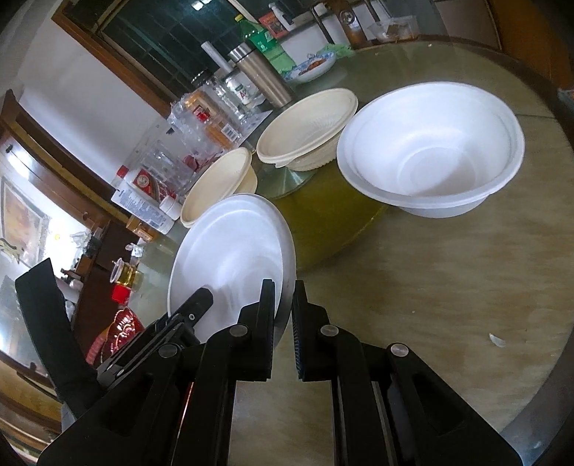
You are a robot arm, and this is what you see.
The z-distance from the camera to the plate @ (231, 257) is 18.9 centimeters.
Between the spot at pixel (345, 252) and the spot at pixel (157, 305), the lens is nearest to the spot at pixel (345, 252).
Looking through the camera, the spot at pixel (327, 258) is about 21.4 centimeters away.
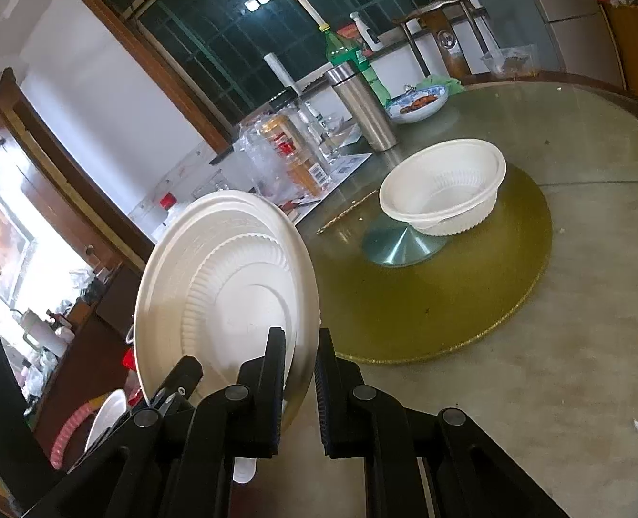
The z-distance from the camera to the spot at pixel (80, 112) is 122.4 centimeters.
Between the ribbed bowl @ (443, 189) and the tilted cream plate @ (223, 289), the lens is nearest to the tilted cream plate.
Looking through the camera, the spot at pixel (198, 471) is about 4.6 centimeters away.
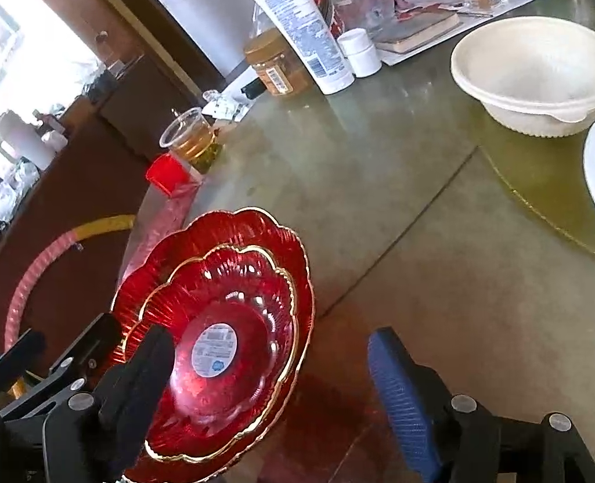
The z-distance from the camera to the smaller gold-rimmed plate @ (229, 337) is 24.5 centimeters.
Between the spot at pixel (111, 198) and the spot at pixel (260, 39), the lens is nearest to the spot at pixel (260, 39).
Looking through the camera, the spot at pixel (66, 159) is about 97.3 centimeters away.
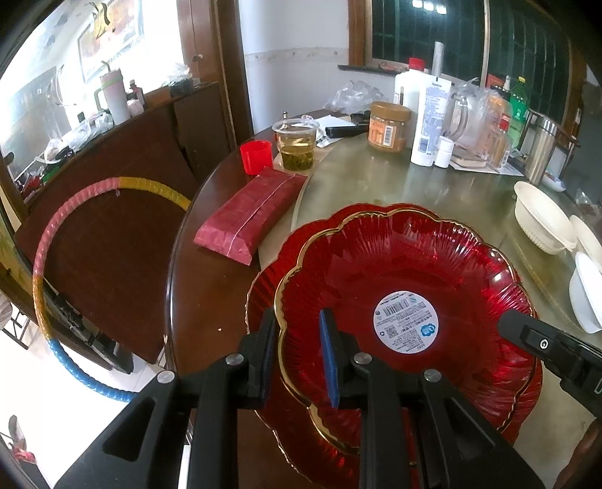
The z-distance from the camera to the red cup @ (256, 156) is 34.5 centimeters.
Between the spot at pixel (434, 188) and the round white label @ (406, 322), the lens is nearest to the round white label @ (406, 322).
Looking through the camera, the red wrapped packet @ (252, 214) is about 26.5 centimeters away.
